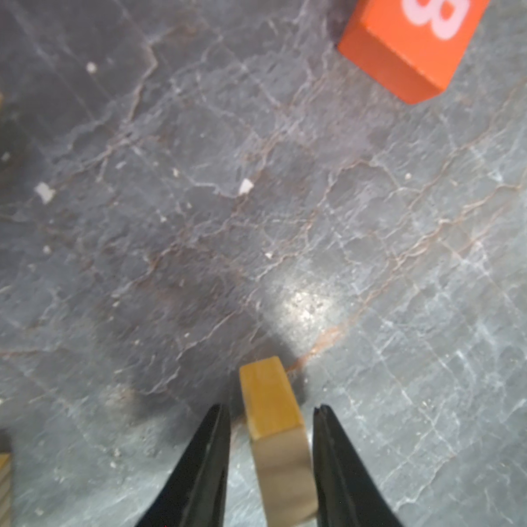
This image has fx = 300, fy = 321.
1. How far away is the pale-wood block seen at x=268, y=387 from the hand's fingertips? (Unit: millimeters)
15 millimeters
